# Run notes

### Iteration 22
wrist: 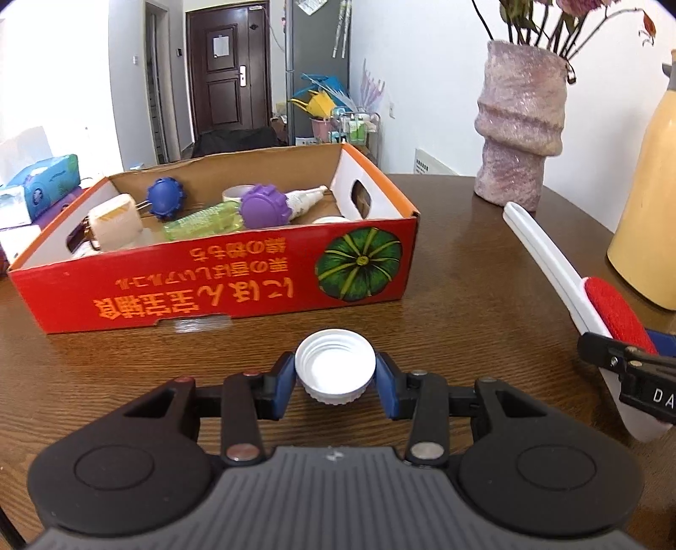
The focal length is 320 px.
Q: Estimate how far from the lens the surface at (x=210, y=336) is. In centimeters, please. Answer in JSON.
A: {"result_cm": 20.8}
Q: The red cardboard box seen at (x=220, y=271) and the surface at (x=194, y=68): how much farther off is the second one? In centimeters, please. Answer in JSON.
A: {"result_cm": 311.8}
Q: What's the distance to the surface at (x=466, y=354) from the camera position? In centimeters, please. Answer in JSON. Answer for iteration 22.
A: {"result_cm": 19.7}

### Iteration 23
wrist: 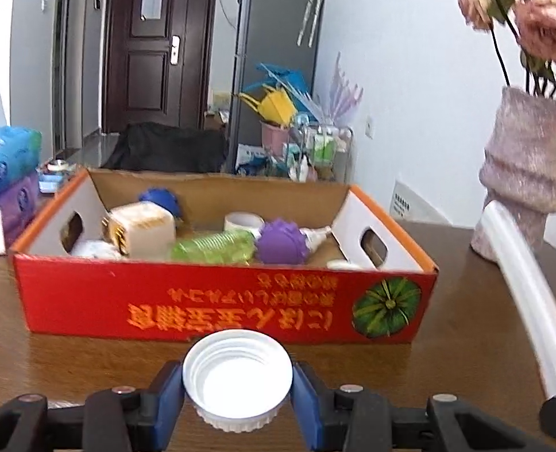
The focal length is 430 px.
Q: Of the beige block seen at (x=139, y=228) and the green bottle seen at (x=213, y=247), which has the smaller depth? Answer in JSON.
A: {"result": "beige block"}
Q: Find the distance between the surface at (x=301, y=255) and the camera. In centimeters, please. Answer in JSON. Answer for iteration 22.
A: {"result_cm": 19.7}
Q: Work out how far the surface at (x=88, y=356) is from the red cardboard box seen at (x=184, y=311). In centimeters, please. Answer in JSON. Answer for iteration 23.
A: {"result_cm": 8.0}
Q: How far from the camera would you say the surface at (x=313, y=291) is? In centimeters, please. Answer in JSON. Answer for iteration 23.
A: {"result_cm": 31.3}
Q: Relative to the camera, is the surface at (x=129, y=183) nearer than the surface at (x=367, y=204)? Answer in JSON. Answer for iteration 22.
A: {"result": false}
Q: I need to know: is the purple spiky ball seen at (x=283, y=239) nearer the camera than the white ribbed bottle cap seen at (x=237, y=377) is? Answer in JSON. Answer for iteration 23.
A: {"result": false}
